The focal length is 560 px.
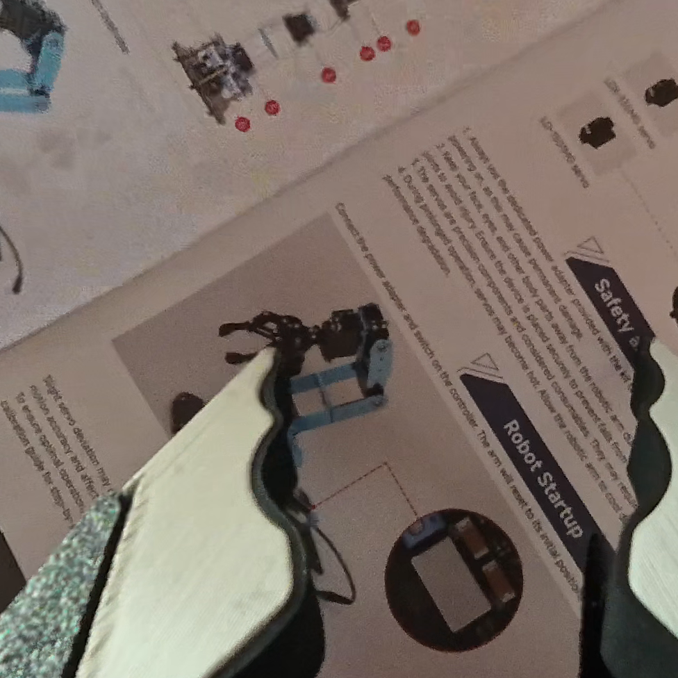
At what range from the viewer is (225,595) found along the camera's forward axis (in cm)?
7.3

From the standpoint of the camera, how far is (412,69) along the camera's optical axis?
168 millimetres

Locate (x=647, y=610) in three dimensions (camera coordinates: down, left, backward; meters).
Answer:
(0.033, -0.037, -0.058)

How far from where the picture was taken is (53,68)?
0.186 m

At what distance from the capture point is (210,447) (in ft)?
0.337

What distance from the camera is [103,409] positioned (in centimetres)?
16.9

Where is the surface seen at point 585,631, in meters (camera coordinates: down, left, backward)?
(0.073, -0.061, -0.122)

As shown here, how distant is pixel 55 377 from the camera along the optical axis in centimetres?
17.4

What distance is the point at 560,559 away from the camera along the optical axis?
5.03 inches

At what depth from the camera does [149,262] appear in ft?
0.576

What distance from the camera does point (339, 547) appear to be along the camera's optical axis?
0.143 meters
